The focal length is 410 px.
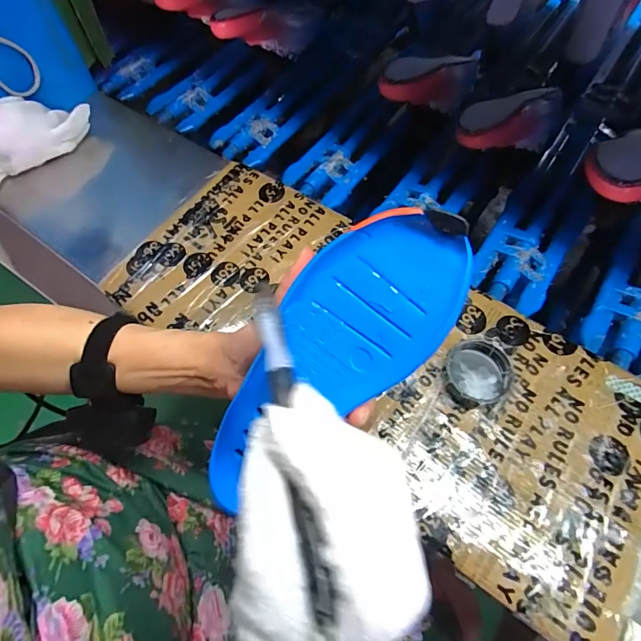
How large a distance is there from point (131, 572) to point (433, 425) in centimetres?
27.7

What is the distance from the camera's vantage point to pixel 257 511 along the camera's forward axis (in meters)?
0.194

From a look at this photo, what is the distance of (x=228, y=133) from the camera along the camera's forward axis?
61.7 cm

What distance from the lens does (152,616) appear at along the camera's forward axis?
1.056 ft

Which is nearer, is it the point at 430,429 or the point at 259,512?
the point at 259,512

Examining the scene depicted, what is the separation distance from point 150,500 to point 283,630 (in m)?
0.264

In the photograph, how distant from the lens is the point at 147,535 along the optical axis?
14.00 inches

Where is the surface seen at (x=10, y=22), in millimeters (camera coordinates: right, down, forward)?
(-438, -420, 549)

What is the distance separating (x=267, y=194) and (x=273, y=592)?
1.443ft

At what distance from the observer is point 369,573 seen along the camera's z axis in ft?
0.605

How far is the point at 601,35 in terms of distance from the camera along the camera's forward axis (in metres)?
0.603

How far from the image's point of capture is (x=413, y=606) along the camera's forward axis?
185 mm

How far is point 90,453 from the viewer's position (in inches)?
15.85

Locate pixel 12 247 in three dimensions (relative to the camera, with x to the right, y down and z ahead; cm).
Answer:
(-51.4, -12.3, 67.0)

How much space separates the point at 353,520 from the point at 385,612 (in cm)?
3.5

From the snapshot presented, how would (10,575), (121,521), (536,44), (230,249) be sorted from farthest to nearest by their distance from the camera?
(536,44) > (230,249) > (121,521) > (10,575)

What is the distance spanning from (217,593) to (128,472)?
0.139m

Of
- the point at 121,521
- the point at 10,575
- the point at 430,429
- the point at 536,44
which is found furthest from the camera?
the point at 536,44

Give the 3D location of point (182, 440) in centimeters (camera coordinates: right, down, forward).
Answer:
(-15.7, 13.4, 47.2)

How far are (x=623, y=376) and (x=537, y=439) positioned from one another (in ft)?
0.366

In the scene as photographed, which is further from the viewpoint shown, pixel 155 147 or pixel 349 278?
pixel 155 147

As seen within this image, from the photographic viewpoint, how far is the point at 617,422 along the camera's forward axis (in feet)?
1.303

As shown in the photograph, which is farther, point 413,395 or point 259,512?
point 413,395
